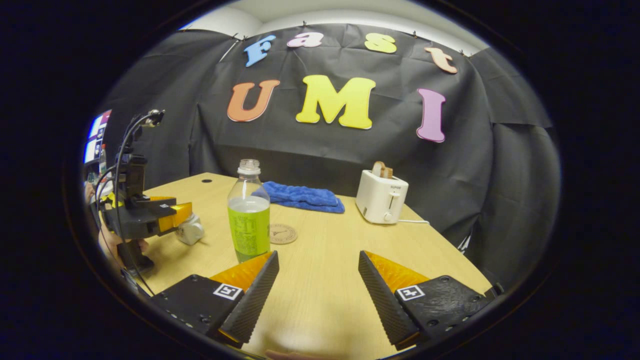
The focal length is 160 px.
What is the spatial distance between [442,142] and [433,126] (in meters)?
0.097

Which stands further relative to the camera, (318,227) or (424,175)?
(424,175)

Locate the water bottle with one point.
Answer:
(248,217)

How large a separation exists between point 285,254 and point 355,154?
0.569 metres

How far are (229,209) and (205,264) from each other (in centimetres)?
15.7

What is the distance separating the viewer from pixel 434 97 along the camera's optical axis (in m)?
0.534

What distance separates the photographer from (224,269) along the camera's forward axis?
0.692 ft

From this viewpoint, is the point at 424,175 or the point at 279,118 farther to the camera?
the point at 279,118

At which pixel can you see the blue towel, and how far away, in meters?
(302, 196), 0.591 meters

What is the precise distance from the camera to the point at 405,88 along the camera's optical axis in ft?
1.923

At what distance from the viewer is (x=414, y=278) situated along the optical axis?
0.262 ft

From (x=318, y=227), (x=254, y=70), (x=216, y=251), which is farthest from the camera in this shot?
(x=254, y=70)

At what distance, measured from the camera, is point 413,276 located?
0.084 m

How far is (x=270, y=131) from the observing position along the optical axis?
79.5cm

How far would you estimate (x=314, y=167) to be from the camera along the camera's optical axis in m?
0.772

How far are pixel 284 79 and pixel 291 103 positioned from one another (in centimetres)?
21.9

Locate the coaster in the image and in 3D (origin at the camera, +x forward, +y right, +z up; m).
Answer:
(283, 233), at (0.383, -0.096, -0.144)

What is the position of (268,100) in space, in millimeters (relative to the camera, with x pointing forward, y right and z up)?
(774, -301, 542)

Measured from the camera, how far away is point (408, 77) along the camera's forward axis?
566 millimetres

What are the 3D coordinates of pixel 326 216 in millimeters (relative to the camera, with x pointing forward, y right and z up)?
(528, 17, -124)
